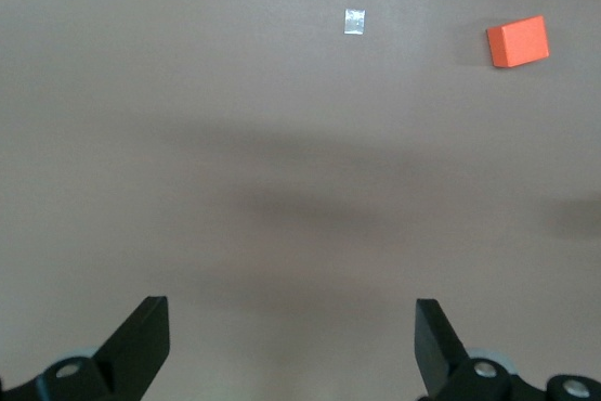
Which side of the fingers is the small pale scrap seen at (x=353, y=14) on, and how far over?
[A] right: 0.05 m
[B] left: 0.05 m
[A]
Please say distance from gripper finger tip until the red block seen at (x=517, y=41).
[A] 0.71 m
[B] 0.45 m
[B]
quick one: wrist camera frame, up or down for the fingers to point at the small pale scrap seen at (x=353, y=14)
[A] down
[B] up
[B]
how far till the fingertips are even with the small pale scrap seen at (x=353, y=14)
[A] 0.73 m
[B] 0.38 m
[B]
